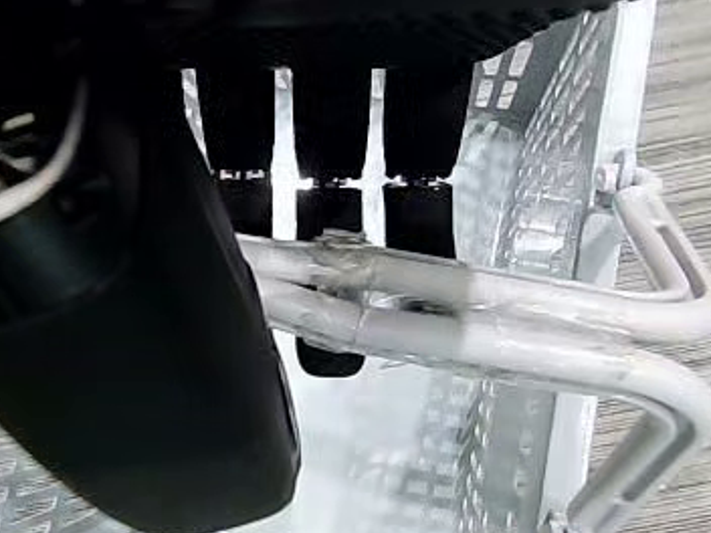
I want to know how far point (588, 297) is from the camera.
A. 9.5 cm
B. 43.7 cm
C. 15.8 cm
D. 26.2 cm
A. 9.5 cm
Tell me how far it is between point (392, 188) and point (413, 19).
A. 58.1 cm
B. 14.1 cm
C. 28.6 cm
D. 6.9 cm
D. 6.9 cm
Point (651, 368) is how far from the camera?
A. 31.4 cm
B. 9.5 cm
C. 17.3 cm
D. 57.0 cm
B. 9.5 cm
